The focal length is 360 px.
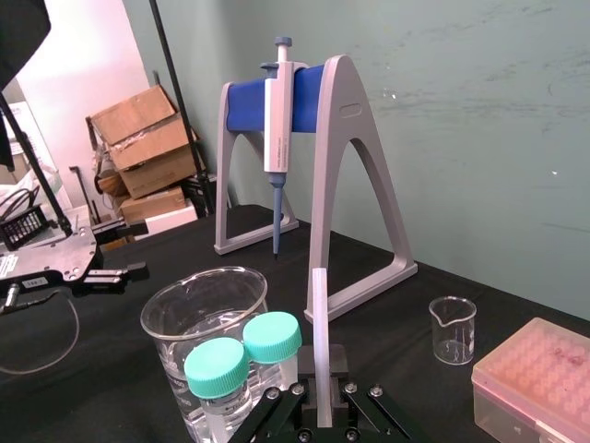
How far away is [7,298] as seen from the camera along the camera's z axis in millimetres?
349

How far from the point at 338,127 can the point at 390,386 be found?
0.246 meters

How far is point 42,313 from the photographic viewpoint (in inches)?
21.76

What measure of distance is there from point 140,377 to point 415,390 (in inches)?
10.85

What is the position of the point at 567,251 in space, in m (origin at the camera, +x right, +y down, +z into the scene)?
(0.440, 0.040, 0.589)

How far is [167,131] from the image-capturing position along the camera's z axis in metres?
1.743

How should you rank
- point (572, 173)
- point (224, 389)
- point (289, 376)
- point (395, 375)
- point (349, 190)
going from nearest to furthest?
point (224, 389), point (289, 376), point (395, 375), point (572, 173), point (349, 190)

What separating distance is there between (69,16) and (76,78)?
34.5cm

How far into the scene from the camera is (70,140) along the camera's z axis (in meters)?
2.326

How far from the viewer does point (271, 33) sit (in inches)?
41.64

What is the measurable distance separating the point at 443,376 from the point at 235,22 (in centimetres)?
125.5

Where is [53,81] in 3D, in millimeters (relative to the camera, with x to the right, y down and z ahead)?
(-1495, -889, 2196)

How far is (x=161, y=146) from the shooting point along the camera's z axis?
5.687 ft

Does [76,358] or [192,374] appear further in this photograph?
[76,358]

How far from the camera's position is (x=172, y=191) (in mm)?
1813

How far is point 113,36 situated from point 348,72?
250.6 cm

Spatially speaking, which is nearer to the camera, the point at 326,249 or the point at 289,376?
the point at 289,376

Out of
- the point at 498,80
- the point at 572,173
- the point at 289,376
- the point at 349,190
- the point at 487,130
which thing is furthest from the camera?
the point at 349,190

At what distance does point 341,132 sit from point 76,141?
2519 mm

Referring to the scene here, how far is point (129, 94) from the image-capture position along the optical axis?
2.407 m

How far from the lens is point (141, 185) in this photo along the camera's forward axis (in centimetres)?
180.1

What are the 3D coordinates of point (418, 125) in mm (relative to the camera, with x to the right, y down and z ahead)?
(245, -210, 744)
